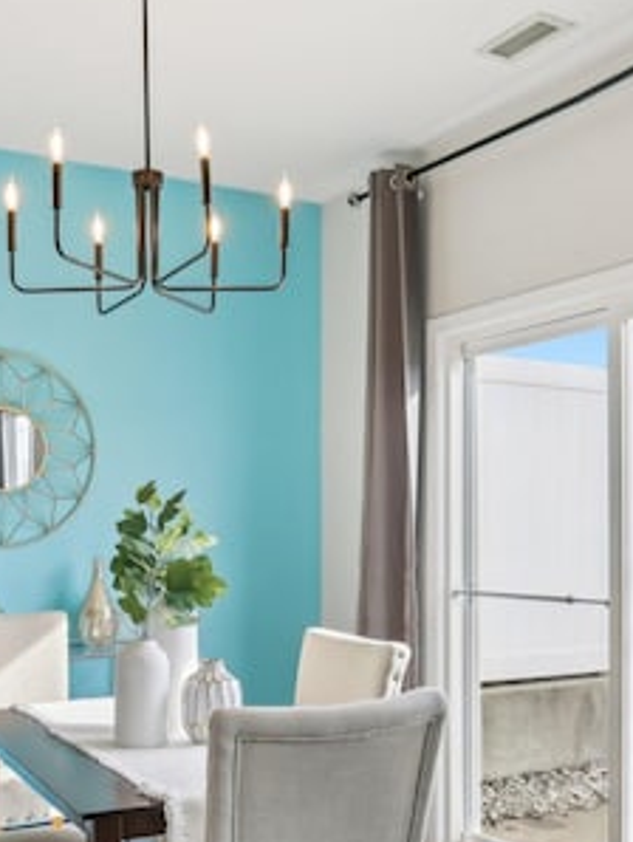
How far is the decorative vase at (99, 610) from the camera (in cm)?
411.3
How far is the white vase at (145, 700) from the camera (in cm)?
254.5
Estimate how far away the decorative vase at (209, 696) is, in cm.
256.1
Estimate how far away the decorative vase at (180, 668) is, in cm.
270.1
